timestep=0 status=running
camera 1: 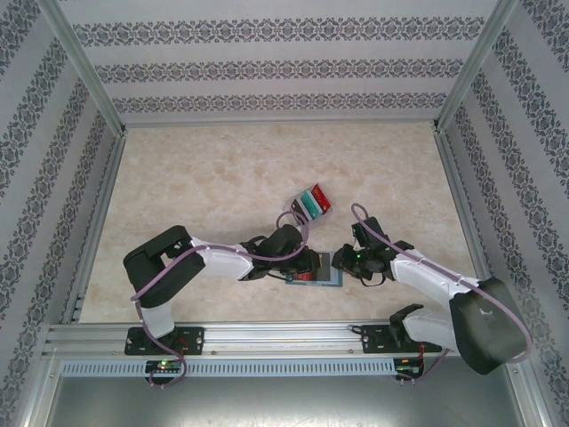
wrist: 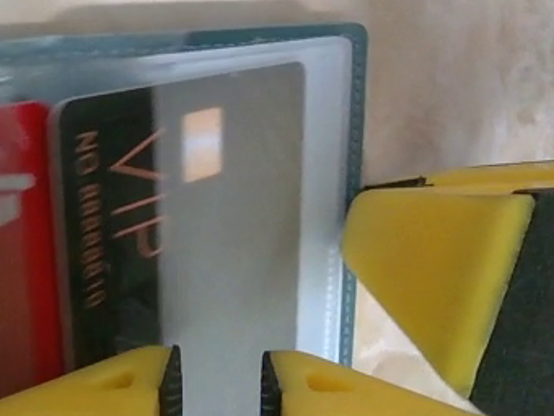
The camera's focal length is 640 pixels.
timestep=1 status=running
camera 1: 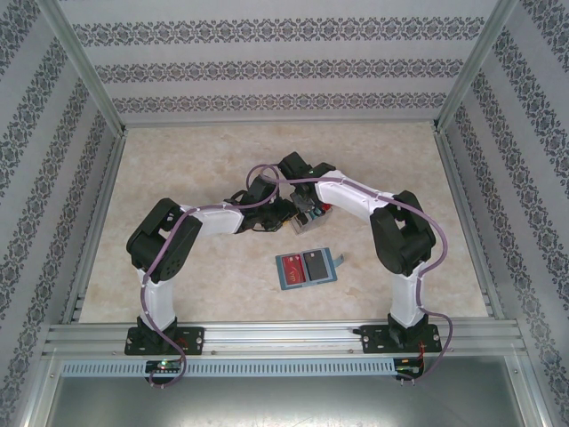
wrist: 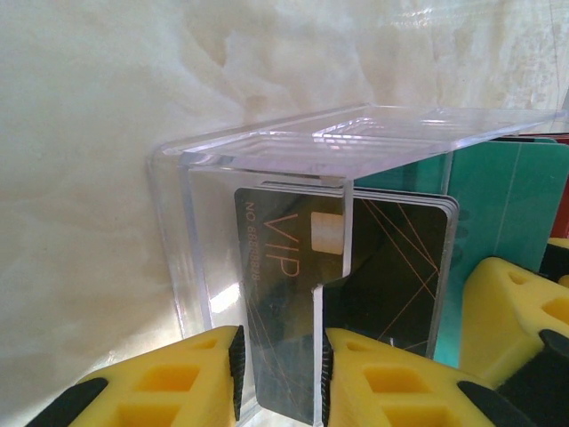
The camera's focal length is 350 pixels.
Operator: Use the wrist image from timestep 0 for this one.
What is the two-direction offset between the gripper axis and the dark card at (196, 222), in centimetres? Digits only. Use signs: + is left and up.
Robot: [0.5, 0.7]
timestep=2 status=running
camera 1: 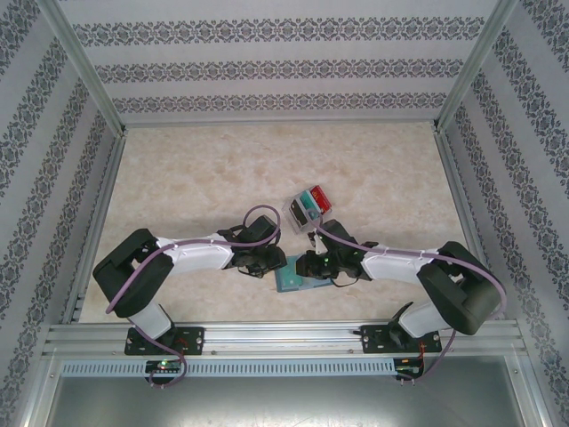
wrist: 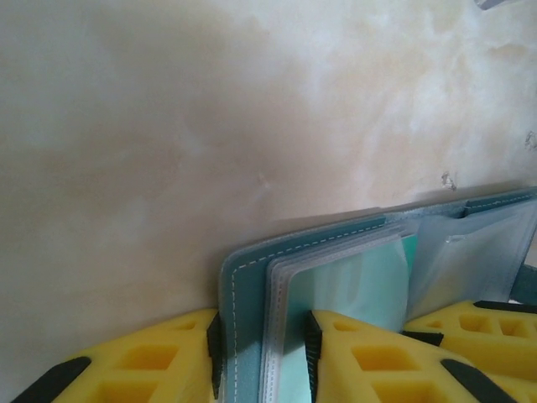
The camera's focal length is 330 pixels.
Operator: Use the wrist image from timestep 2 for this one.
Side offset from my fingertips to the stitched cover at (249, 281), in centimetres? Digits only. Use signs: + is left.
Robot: 0.4
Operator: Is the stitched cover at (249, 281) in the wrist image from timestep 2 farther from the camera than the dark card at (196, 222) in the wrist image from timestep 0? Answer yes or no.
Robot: No
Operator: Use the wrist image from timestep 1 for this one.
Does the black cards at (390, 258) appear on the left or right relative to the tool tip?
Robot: right
